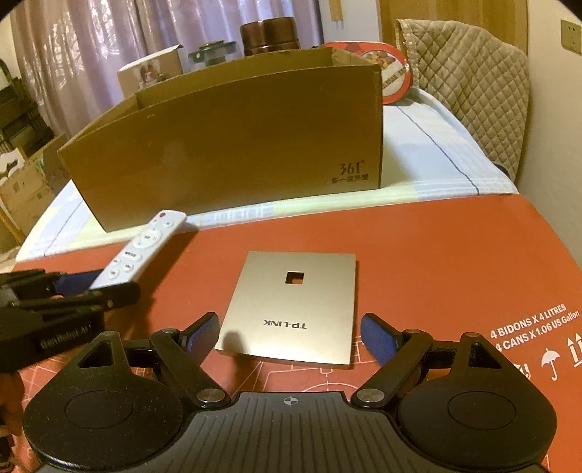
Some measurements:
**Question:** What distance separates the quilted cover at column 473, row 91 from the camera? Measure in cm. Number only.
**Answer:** 45.9

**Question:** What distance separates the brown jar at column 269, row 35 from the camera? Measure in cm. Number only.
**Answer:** 37.2

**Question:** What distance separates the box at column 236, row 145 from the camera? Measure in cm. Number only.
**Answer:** 21.9

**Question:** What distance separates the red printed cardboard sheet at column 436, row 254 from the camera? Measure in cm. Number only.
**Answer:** 19.6

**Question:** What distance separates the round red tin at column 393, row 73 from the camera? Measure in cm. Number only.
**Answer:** 39.4

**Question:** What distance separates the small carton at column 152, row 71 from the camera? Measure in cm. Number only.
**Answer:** 38.3

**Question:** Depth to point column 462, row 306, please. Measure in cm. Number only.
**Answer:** 16.0

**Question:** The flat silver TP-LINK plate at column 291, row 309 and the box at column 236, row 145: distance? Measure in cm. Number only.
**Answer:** 14.5

